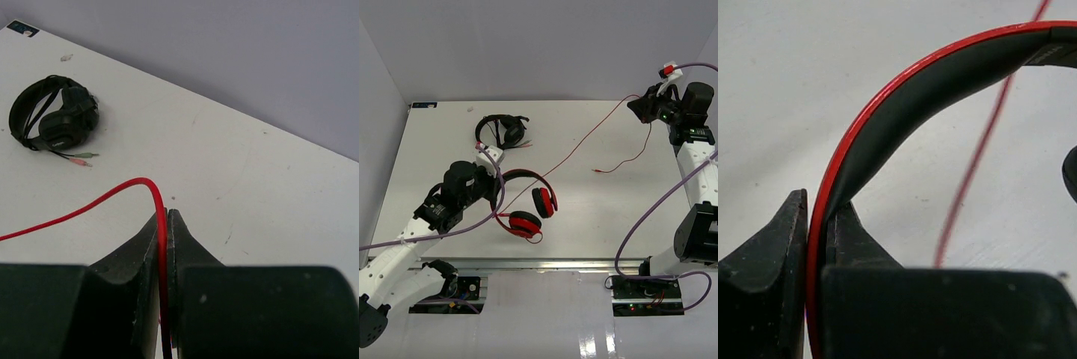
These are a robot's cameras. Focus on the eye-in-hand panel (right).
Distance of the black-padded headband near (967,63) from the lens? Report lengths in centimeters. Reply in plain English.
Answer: The black-padded headband near (967,63) has a depth from the camera of 13.0 cm.
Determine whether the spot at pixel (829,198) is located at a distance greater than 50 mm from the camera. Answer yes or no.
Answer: Yes
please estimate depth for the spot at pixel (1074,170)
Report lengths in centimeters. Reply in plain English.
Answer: Seen from the camera, the spot at pixel (1074,170) lies at a depth of 16.7 cm.
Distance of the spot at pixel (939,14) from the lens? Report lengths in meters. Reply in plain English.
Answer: From where the picture was taken, the spot at pixel (939,14) is about 0.401 m away.
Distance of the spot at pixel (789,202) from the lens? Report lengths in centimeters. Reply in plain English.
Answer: The spot at pixel (789,202) has a depth from the camera of 12.9 cm.
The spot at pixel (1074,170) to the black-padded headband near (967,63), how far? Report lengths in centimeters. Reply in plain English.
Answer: The straight-line distance between the spot at pixel (1074,170) and the black-padded headband near (967,63) is 6.8 cm.
